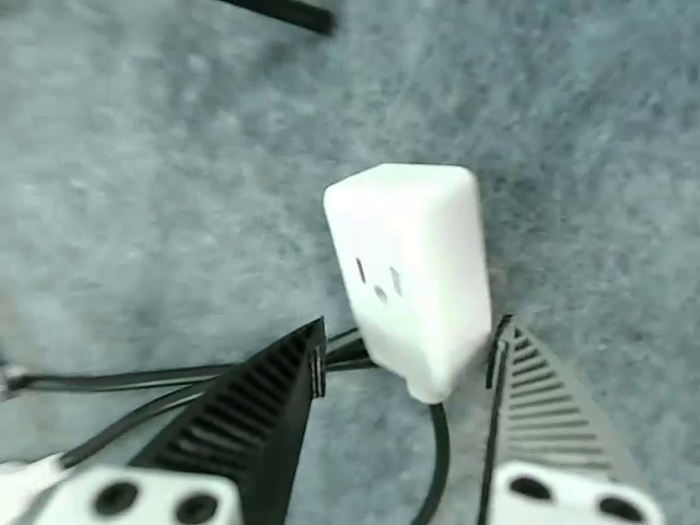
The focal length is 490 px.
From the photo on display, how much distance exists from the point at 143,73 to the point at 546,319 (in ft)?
0.405

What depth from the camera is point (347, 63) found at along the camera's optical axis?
12.0cm

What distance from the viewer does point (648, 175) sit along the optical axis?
0.113 metres

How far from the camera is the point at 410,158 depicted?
0.123 meters

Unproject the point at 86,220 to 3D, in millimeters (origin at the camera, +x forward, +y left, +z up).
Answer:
(148, 78, 13)

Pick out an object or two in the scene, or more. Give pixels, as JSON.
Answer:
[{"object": "outlet socket", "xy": [410, 268]}]

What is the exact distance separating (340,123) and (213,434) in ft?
0.256

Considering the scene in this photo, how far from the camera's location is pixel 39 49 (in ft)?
0.448

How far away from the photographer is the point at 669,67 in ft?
0.349

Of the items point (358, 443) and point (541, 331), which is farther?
point (358, 443)

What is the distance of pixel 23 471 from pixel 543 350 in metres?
0.177

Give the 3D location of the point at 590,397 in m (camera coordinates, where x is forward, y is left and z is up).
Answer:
(0.094, -0.045, -0.026)

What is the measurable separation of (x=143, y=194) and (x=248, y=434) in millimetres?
83

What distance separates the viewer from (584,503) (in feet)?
0.233

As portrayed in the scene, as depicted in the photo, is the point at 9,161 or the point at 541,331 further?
the point at 9,161

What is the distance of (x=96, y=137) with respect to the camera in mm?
140

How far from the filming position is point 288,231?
135 mm
